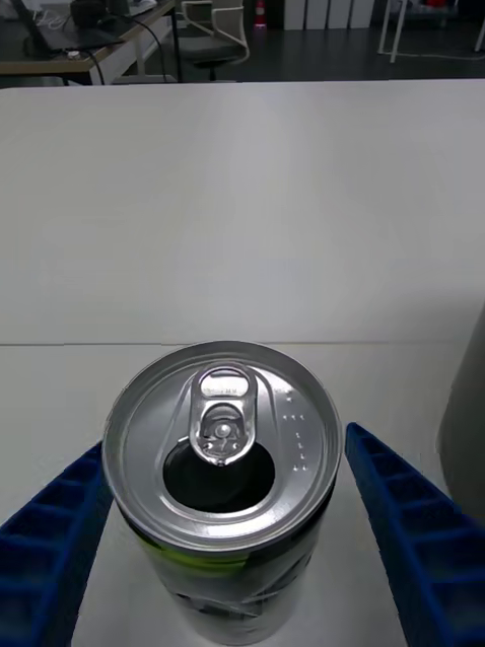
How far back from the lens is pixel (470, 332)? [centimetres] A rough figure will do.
24 cm
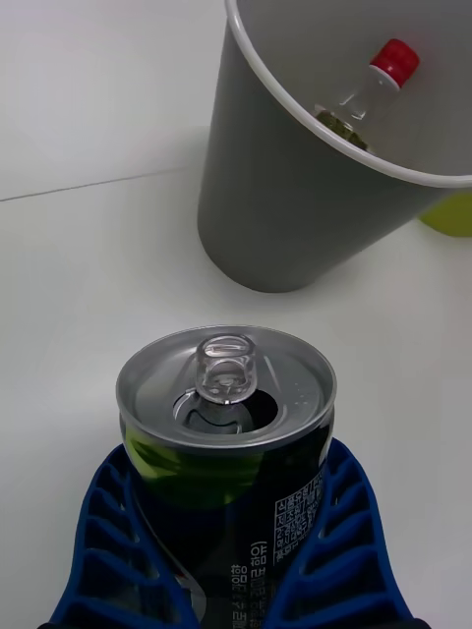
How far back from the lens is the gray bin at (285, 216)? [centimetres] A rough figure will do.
26 cm
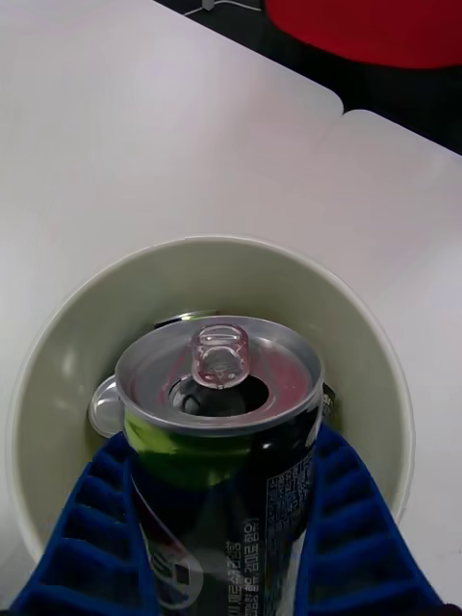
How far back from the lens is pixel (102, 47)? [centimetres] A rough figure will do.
60 cm
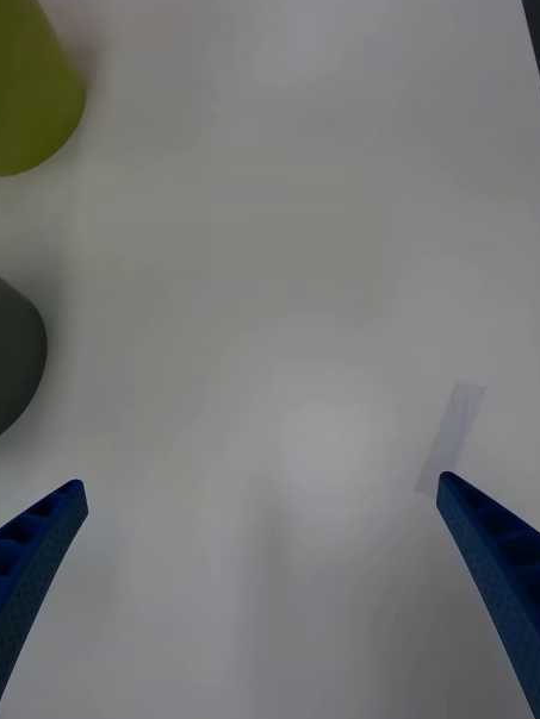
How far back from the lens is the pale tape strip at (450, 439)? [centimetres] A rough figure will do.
32 cm
